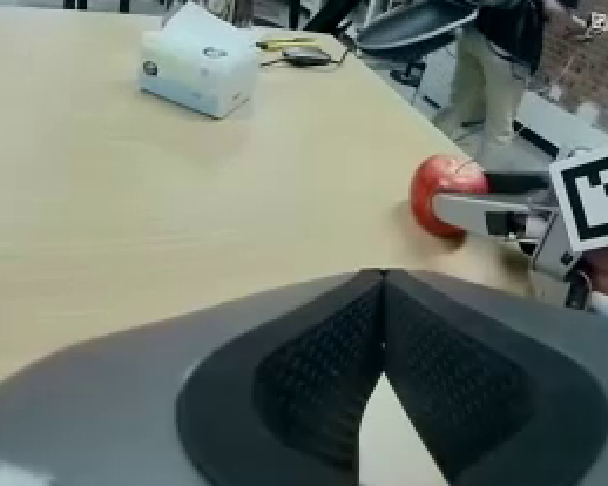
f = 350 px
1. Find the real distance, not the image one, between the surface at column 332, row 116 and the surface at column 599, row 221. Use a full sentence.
As the crow flies, the surface at column 332, row 116 to the surface at column 599, row 221 is 38.3 cm.
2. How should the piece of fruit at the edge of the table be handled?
It should be gripped gently around its sides so that it does not bruise or roll off the table.
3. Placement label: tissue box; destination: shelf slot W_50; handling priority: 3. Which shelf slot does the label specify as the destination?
The label specifies shelf slot W_50 as the destination.
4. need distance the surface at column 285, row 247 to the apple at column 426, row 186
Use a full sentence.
The real-world distance between the surface at column 285, row 247 and the apple at column 426, row 186 is approximately 14.5 cm.
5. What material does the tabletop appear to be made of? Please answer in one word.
Wood
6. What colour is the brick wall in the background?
Reddish brown
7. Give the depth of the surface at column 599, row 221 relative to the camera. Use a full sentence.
The distance from the camera to the surface at column 599, row 221 is 18.7 cm.
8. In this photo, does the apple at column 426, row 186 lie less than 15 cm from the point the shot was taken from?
No
